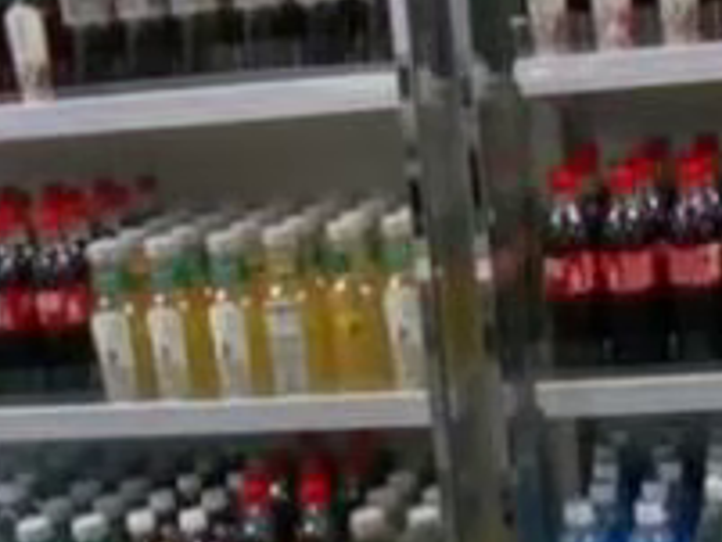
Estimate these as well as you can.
How far are pixel (80, 105) and pixel (544, 166) from each other? In metres, please. Just the number.
0.54
Compute the depth of pixel (289, 253) in camera coordinates. In metres, please. Just the number.
1.42
Give the 3D distance separating pixel (310, 393) and pixel (98, 335). In metres, please. Just the number.
0.26
Quick check: how far is pixel (637, 303) from pixel (296, 299)? In metres, please. Just the number.
0.39
Is distance camera to pixel (544, 166) smaller than 0.6 m? Write 1 for yes and 0 for no.
0
Give me the depth of pixel (80, 105). In metres, please. Just the number.
1.48
At what distance from the camera does pixel (98, 335) appear? In metres, please. Just the number.
1.50
Need depth of pixel (637, 303) from the camera. In metres, please. Just the number.
1.29
